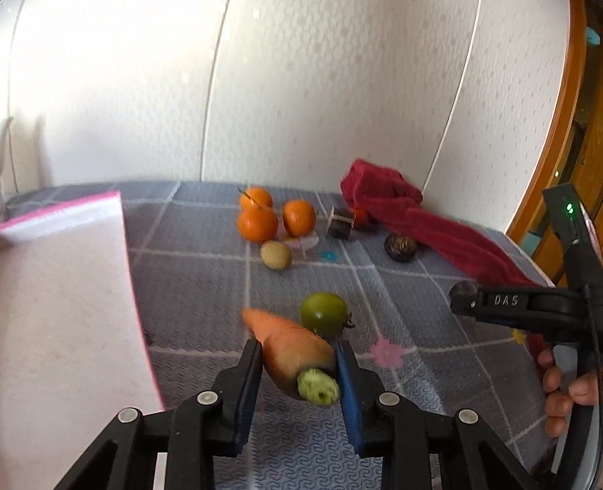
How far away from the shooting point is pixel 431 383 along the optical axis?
0.168 meters

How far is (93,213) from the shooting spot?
9.27 inches

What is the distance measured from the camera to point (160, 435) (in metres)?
0.054

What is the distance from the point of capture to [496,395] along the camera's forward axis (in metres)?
0.162

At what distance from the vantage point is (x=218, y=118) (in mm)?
345

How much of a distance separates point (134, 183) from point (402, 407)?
0.422 m

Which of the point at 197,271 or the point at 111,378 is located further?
the point at 197,271

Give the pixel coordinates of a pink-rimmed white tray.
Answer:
[37,304]

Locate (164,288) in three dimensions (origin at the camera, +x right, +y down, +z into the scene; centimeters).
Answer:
(-11.0, 3.2, 19.4)

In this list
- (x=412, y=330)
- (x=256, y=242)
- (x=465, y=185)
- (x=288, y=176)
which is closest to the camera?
(x=412, y=330)

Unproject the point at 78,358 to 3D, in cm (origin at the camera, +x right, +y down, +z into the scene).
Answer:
(-14.8, 6.9, 11.9)

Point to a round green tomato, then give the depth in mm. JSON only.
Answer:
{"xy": [324, 313], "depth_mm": 177}

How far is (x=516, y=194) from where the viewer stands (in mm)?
513

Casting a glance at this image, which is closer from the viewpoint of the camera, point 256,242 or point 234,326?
point 234,326

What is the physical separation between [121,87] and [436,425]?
46.6cm

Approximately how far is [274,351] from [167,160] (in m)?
0.365

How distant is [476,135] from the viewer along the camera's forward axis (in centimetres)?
42.4

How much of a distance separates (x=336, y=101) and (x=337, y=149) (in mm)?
80

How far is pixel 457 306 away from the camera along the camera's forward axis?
21.7 cm

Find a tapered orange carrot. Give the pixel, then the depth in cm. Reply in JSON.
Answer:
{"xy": [295, 347], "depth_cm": 9.9}
